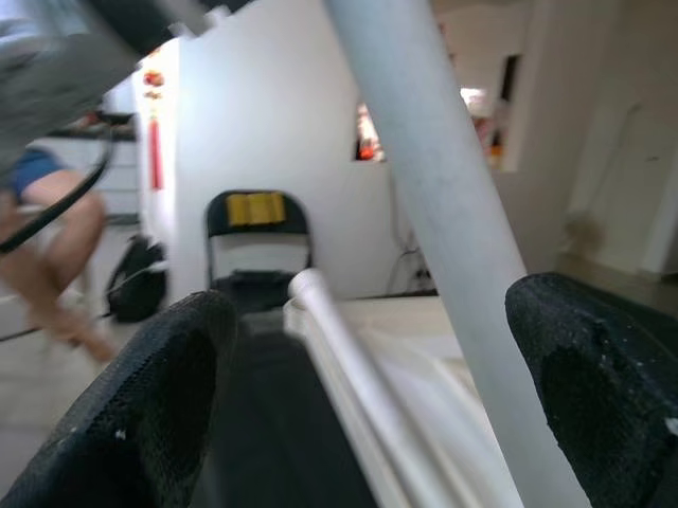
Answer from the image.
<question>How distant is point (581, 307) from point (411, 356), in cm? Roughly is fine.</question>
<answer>42 cm</answer>
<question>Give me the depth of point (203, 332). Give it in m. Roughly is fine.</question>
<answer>0.08 m</answer>
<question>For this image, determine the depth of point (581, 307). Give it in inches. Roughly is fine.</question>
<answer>3 in</answer>
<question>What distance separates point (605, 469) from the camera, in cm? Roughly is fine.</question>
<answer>7 cm</answer>
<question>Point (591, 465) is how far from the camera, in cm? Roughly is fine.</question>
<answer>7 cm</answer>
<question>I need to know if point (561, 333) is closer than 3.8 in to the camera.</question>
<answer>yes</answer>
